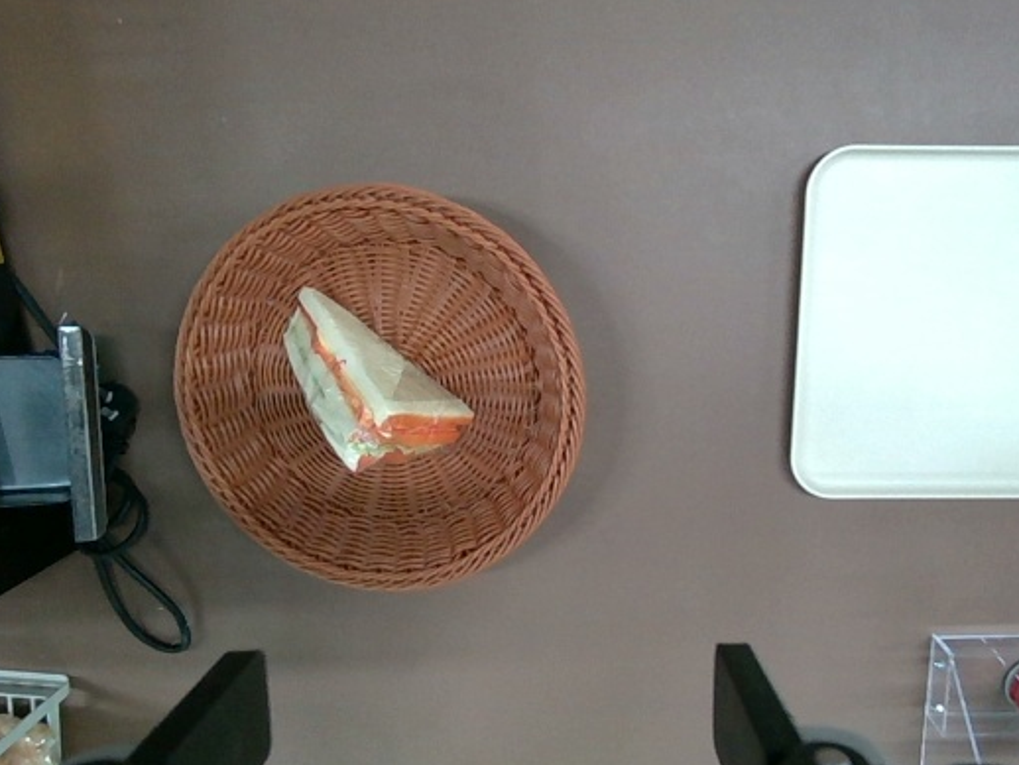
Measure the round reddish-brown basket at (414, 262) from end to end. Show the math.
Actual size ≈ 29.0 cm
Edges: (176, 387), (583, 387)
Size in pixels = 583 - 176 = 407 px
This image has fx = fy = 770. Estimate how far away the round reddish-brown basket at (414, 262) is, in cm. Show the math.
Distance from the camera = focal length × actual size / size in pixels = 770 × 29.0 / 407 = 54.9 cm
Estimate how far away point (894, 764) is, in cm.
65.8
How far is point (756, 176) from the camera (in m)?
0.55
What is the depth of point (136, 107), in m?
0.55
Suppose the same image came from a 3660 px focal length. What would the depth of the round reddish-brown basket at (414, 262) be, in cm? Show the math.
Distance from the camera = focal length × actual size / size in pixels = 3660 × 29.0 / 407 = 260.8 cm
